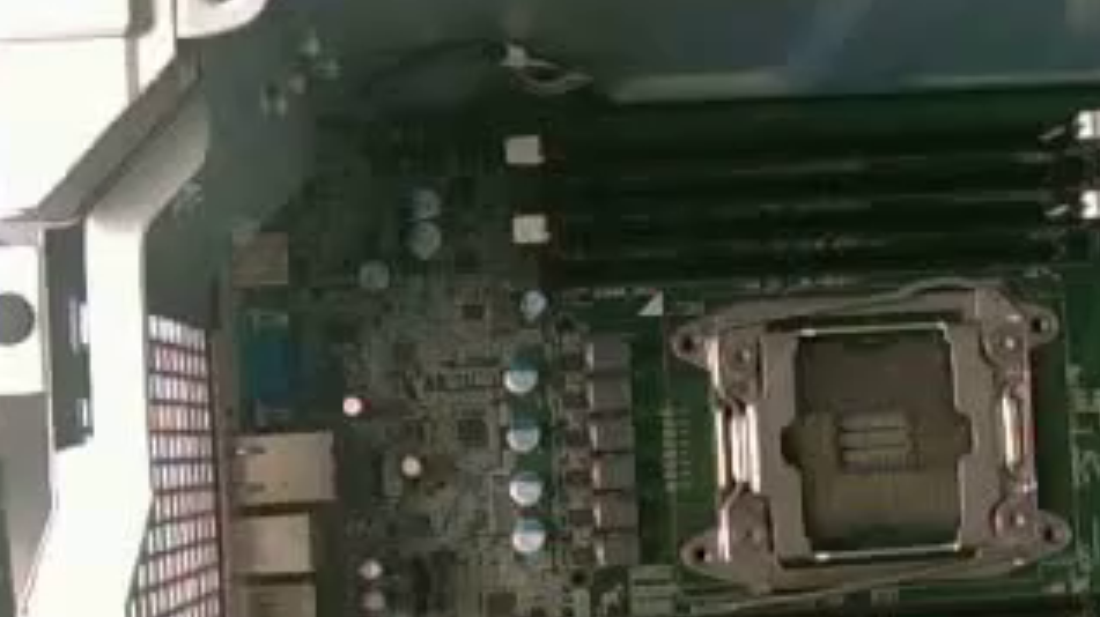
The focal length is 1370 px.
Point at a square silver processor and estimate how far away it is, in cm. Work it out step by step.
Position in the image: (872, 414)
Endpoints: (719, 448), (1031, 427)
Apparent size = √((1031 − 719)² + (448 − 427)²) = 313 px
True size ≈ 8.2 cm
Depth = focal length × true size ÷ apparent size = 1370 × 8.2 ÷ 313 = 35.9 cm
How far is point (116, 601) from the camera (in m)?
0.21
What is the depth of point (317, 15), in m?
0.26
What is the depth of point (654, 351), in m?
0.36
